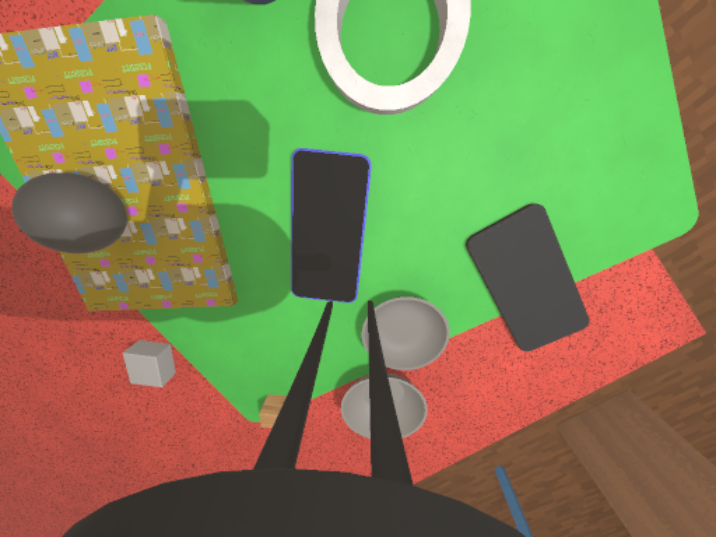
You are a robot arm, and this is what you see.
Operator: Find out if the point at 182,90 is farther than 9 cm from the camera
Return a boolean.
Robot: true
Operator: The book at pixel 123,141 to the phone at pixel 327,223, how far? (Unit: centimeters)
Robot: 19.0 cm
Operator: Depth to the bowl at pixel 409,333, please. (Unit: centimeters)
Robot: 30.5 cm
Operator: What's the z-distance of the point at 74,248 from the camera? (Unit: centimeters)
Robot: 22.0 cm
Operator: If you stretched a string from the bowl at pixel 409,333 straight to the ball at pixel 69,213, how long would it be? (Unit: centimeters)
Robot: 31.4 cm
